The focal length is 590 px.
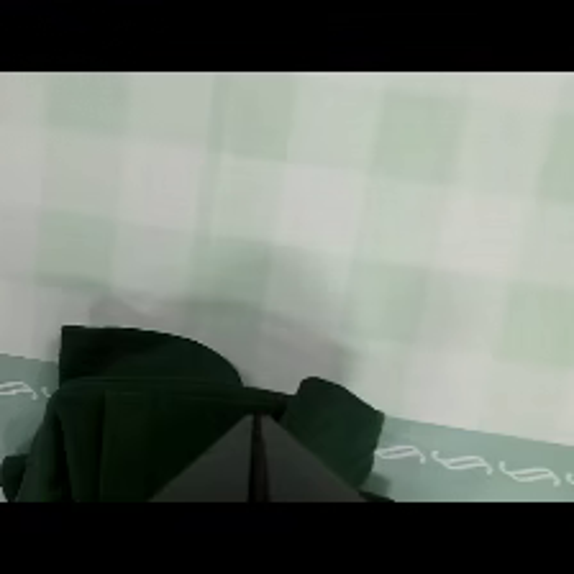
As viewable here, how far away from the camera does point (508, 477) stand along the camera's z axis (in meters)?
0.322

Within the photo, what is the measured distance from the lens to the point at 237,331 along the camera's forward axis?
31.9 centimetres

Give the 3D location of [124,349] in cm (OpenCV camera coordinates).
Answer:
(-6.8, 1.7, 31.8)

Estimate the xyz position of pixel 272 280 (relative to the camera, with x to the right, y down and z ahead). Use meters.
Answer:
(0.013, -0.020, 0.311)

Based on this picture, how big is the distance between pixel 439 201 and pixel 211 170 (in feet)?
0.380

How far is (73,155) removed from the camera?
0.303m

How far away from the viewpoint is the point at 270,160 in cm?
29.6

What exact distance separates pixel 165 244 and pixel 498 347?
0.184m

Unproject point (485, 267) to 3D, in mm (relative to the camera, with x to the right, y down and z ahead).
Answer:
(121, -26, 301)

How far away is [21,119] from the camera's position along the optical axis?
301 mm

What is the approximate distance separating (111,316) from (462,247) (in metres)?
0.189

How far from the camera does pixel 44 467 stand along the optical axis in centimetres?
30.4

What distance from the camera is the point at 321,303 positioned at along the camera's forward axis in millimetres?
311

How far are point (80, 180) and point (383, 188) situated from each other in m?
0.156

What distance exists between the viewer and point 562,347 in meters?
0.308

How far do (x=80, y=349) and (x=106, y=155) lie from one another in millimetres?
103

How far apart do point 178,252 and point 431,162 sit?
0.136m

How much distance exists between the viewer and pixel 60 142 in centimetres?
30.2
